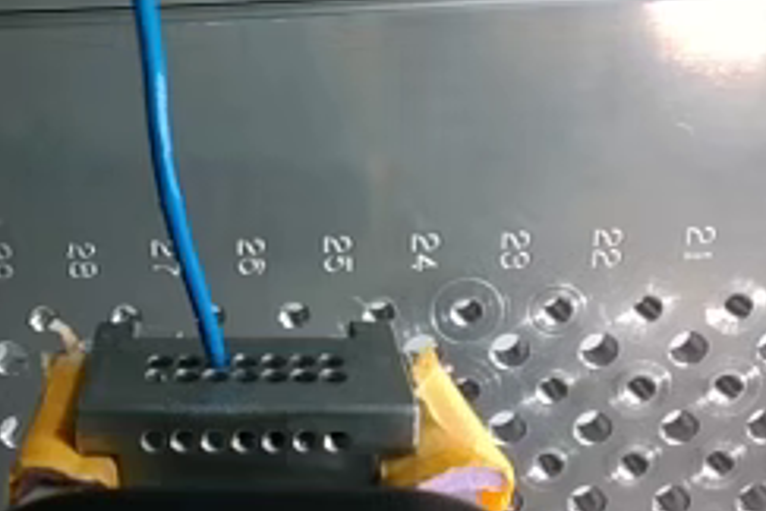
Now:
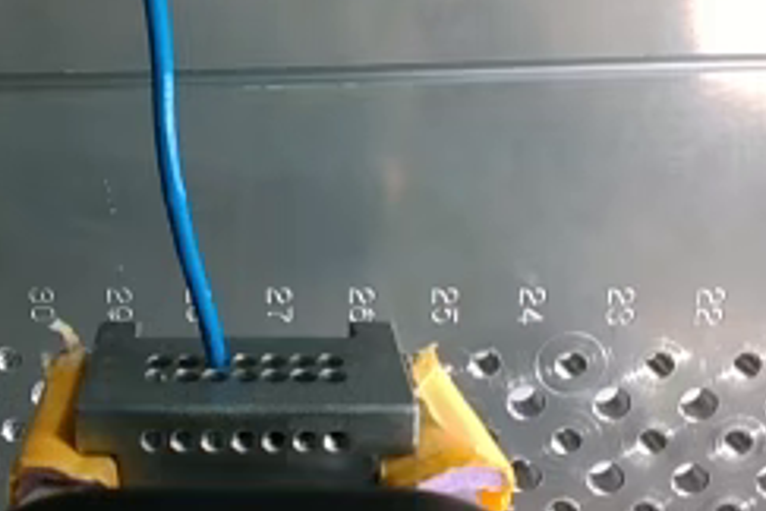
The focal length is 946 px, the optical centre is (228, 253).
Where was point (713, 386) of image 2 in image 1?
[614, 331]
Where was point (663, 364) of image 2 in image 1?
[562, 309]
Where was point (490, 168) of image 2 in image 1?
[378, 108]
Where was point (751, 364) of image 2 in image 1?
[653, 307]
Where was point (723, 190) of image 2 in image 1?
[617, 127]
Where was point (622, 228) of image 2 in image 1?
[516, 169]
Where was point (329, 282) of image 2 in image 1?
[217, 232]
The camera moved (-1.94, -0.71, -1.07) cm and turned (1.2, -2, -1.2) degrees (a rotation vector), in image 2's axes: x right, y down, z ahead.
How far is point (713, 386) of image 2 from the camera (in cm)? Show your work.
Match in image 1: (614, 331)
Lens distortion: small
Corrected for the turn = (614, 331) rotated by (-1.2, 2, 1.2) degrees = (652, 361)
Disparity in x = 652 - 713 = -61 px
Pixels from centre = 652 - 228 = 424 px
Depth = (focal length * move right - pixels from centre * move ahead) / disparity = (946 * (-1.94) - 424 * (-1.07)) / (-61) = (-1835.24 - (-453.68)) / (-61) = -1381.56 / (-61) = 22.6 cm
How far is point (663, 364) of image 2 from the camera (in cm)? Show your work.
Match in image 1: (562, 309)
Lens distortion: small
Corrected for the turn = (562, 309) rotated by (-1.2, 2, 1.2) degrees = (599, 337)
Disparity in x = 599 - 663 = -64 px
Pixels from centre = 599 - 228 = 371 px
Depth = (focal length * move right - pixels from centre * move ahead) / disparity = (946 * (-1.94) - 371 * (-1.07)) / (-64) = (-1835.24 - (-396.97)) / (-64) = -1438.27 / (-64) = 22.5 cm
